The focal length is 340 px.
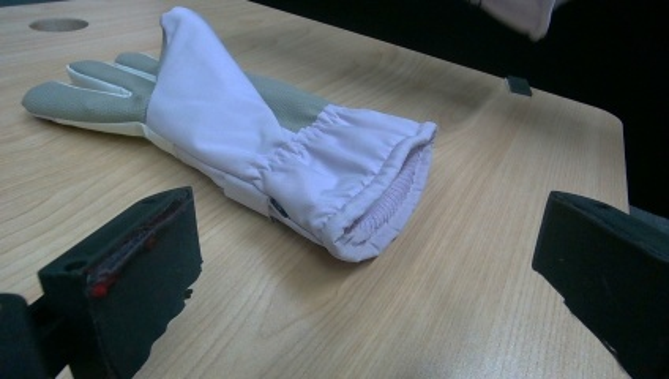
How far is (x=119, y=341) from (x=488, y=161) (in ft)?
0.781

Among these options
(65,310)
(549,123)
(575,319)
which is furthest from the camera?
(549,123)

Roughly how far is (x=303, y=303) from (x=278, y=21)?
414mm

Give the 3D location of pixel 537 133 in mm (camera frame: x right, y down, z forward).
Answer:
(170, -47, 286)

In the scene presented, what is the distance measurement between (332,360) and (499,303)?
7.9 cm

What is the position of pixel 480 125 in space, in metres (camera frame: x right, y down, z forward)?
(0.121, -0.053, 0.284)

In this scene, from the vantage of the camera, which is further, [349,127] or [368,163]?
[349,127]

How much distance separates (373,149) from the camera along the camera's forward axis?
0.166 m

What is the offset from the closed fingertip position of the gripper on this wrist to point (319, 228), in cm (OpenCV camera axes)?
(-1.6, 0.8, 2.2)

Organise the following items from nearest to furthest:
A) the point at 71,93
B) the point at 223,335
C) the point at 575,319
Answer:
the point at 223,335
the point at 575,319
the point at 71,93

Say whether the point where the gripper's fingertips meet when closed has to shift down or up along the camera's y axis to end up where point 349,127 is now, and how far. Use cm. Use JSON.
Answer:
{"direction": "up", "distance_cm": 4.1}

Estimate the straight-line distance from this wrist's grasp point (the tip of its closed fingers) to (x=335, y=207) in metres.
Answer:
0.026

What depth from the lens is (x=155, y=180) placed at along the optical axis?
185 millimetres

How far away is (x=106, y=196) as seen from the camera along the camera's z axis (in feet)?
0.564

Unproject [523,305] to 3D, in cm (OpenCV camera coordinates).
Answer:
(8.3, 5.1, 15.0)

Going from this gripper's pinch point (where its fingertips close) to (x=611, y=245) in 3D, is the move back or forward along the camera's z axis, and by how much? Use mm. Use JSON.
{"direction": "back", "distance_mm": 45}

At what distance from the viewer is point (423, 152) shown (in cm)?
17.9

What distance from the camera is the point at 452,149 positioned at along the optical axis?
24.8 cm

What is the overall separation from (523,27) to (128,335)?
28.7 cm

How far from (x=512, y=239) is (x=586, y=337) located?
55 millimetres

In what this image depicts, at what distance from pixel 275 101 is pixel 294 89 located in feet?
0.060

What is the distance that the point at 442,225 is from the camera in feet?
0.607

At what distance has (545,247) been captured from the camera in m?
0.086

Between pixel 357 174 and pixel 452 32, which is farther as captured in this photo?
pixel 452 32

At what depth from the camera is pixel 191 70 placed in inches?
7.43

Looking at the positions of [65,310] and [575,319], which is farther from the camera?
[575,319]

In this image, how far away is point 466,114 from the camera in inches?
11.67
